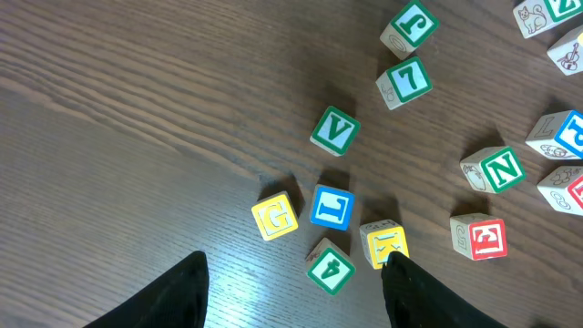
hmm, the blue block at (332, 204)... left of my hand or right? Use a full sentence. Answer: With respect to the fingers, the blue block at (332, 204) is located on the right.
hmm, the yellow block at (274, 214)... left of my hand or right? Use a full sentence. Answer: With respect to the fingers, the yellow block at (274, 214) is located on the left.
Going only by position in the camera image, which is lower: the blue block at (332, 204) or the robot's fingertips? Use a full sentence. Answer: In the camera image, the robot's fingertips appear lower than the blue block at (332, 204).
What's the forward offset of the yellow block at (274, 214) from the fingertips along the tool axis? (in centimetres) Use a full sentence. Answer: The axial distance from the jaws to the yellow block at (274, 214) is 12.5 centimetres.
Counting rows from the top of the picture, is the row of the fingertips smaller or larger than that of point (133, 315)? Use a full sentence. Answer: The row number is smaller for the fingertips.
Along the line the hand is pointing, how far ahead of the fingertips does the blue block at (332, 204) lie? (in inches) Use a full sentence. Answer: Projected onto the approach axis, the distance from the fingertips to the blue block at (332, 204) comes to 5.0 inches.
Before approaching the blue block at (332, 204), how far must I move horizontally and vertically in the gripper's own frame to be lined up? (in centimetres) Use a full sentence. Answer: To center the blue block at (332, 204) on the tool axis, the gripper moves 3.2 centimetres to the right and 6.1 centimetres down.
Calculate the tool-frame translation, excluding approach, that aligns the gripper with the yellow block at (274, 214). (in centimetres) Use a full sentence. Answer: To center the yellow block at (274, 214) on the tool axis, the gripper moves 1.5 centimetres to the left and 6.8 centimetres down.
